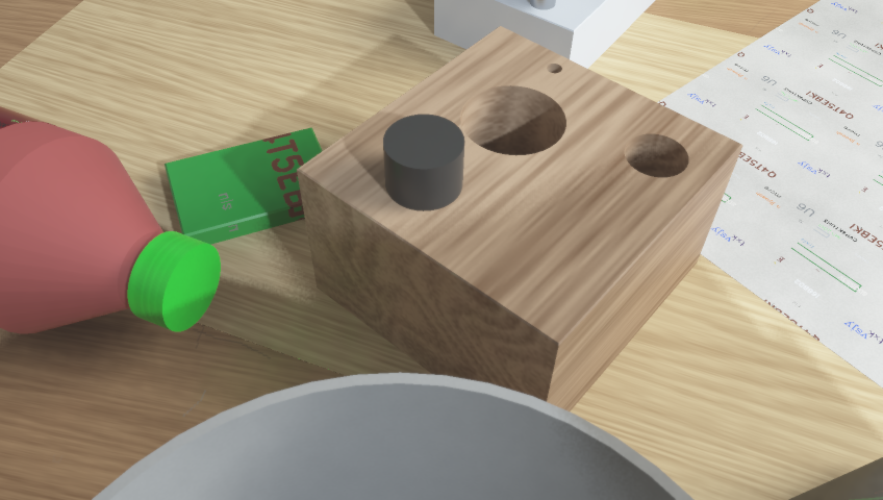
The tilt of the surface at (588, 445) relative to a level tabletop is 90 deg.
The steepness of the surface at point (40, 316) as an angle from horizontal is 79 deg.
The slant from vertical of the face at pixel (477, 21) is 0 deg.
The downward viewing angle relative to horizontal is 50 deg.
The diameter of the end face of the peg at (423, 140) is 2.4 centimeters.
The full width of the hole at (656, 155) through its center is 2.1 centimeters.
